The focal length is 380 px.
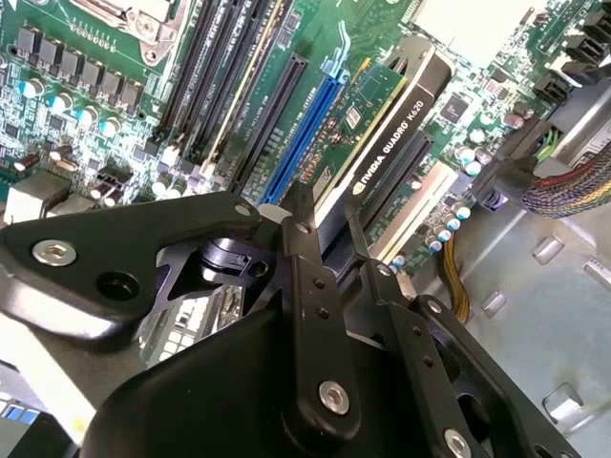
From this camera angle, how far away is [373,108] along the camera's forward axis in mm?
126

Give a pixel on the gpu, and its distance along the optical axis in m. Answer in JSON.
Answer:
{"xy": [393, 122], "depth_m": 0.120}

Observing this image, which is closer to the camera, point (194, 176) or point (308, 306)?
point (308, 306)

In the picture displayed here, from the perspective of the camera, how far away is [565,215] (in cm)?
15.3

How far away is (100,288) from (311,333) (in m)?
0.04

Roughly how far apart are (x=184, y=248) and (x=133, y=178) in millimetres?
154

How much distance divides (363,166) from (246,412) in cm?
8.7

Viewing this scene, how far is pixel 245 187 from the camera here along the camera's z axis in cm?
22.7

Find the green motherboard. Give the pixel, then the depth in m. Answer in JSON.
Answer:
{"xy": [86, 106], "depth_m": 0.203}

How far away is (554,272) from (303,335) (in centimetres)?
15.5

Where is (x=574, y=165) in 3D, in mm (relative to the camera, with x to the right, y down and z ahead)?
(136, -32, 188)

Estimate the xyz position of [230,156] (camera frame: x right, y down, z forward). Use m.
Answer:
(-0.043, -0.042, 0.217)

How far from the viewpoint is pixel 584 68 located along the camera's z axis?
0.18 metres

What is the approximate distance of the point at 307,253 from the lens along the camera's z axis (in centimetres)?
10.5

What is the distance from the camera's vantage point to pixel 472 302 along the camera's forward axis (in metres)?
0.21

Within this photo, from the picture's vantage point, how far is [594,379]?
0.463 feet

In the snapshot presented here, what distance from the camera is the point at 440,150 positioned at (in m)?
0.22

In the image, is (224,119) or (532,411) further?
(224,119)

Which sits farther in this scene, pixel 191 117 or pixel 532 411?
pixel 191 117
